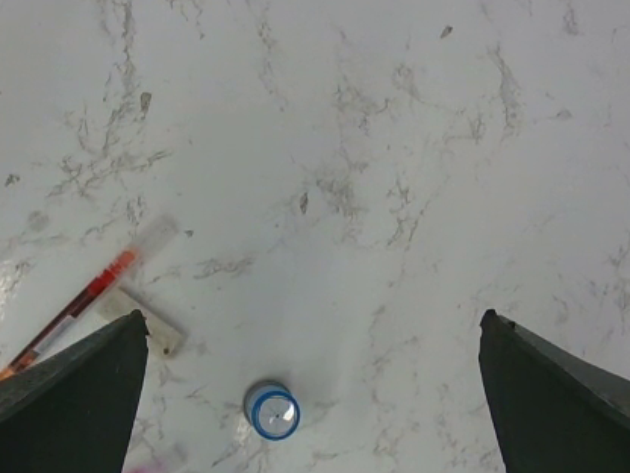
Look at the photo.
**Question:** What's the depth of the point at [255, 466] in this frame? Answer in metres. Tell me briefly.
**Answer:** The point at [255, 466] has a depth from the camera of 0.383 metres.

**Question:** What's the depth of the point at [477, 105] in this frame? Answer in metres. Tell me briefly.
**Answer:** The point at [477, 105] has a depth from the camera of 0.448 metres.

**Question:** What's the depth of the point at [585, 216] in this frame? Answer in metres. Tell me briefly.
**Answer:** The point at [585, 216] has a depth from the camera of 0.450 metres.

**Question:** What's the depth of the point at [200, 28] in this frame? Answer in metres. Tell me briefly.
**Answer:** The point at [200, 28] has a depth from the camera of 0.422 metres.

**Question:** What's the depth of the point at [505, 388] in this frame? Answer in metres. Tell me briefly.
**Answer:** The point at [505, 388] has a depth from the camera of 0.128 metres.

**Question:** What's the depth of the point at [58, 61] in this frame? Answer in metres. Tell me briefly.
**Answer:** The point at [58, 61] has a depth from the camera of 0.402 metres.

